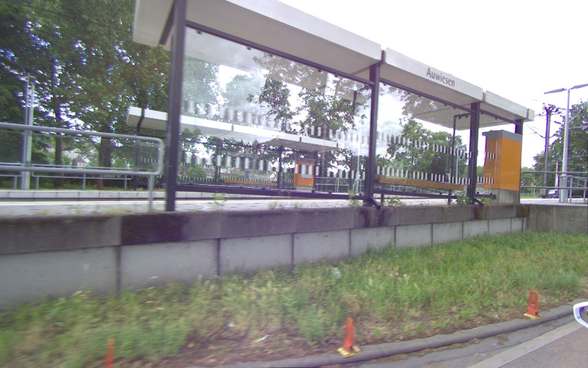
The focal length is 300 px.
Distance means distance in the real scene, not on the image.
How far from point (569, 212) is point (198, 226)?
10268mm

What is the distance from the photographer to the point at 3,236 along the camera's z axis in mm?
2908

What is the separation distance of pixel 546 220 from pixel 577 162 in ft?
250

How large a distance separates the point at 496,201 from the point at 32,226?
9461 mm

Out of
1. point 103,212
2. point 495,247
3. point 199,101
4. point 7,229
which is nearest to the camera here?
point 7,229

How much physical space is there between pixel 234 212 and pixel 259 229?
0.47 meters

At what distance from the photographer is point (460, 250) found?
5.92m

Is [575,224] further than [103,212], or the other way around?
[575,224]

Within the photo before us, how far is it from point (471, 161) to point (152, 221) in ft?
24.5

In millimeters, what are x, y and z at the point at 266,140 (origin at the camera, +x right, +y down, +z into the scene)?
(-1629, -2382, 16438)

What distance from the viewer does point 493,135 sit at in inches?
325

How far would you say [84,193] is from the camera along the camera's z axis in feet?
34.7

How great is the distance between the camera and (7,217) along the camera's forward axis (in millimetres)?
2962

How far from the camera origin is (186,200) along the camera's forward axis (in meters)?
5.58

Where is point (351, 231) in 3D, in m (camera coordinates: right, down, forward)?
(1.01, 0.80, 5.48)

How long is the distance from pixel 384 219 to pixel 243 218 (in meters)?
2.90

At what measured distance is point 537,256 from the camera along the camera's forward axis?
5.58 m

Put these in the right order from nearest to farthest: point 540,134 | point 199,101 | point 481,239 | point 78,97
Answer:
point 199,101 → point 481,239 → point 78,97 → point 540,134

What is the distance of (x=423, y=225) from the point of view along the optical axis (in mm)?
6557

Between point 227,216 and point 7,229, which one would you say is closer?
point 7,229

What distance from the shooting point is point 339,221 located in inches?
203

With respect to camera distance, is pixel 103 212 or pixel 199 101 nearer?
pixel 103 212

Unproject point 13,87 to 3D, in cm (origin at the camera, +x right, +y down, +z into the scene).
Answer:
(-1771, -595, 1886)
